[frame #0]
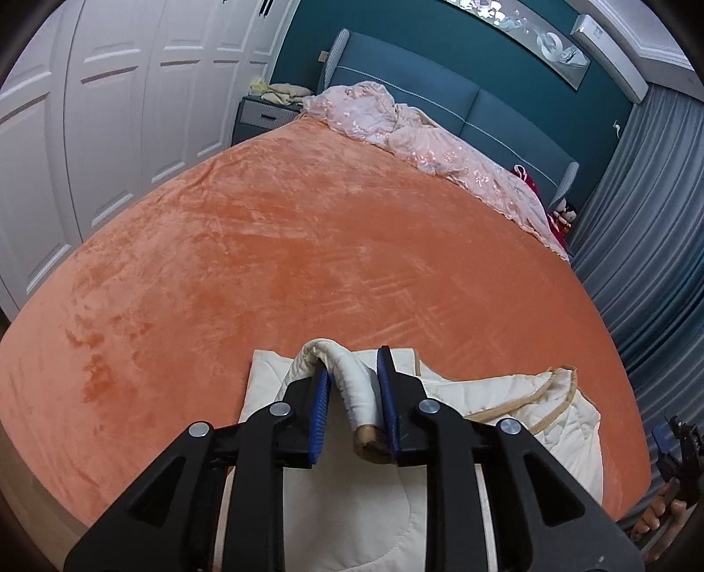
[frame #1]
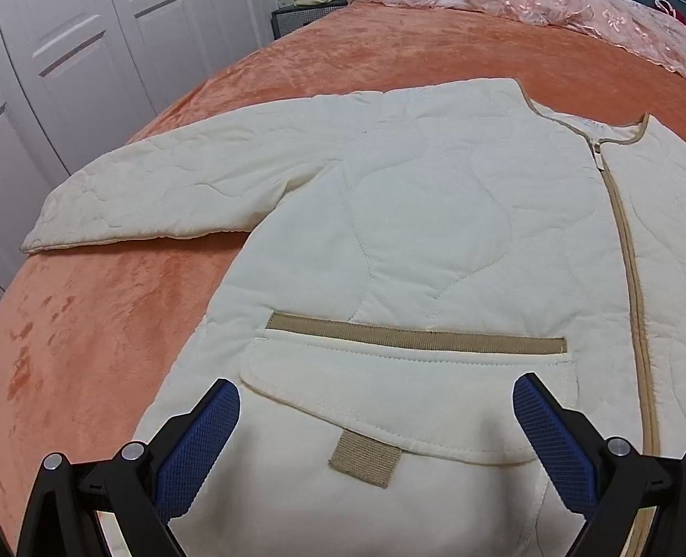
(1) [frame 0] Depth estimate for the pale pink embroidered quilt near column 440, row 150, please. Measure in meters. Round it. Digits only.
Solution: 1.19
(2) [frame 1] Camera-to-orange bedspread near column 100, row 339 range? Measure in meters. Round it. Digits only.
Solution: 0.20
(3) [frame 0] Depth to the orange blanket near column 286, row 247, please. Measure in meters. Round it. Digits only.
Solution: 0.43
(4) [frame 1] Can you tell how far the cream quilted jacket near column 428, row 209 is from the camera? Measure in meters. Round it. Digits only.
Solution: 0.20
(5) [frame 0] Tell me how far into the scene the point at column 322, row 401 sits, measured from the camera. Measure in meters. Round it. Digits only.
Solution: 0.09
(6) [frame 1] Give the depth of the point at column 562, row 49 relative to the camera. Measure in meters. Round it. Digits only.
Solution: 0.51
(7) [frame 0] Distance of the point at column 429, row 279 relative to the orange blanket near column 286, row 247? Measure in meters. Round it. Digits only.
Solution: 0.28
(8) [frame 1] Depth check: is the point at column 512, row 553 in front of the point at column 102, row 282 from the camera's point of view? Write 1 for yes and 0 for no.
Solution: 1
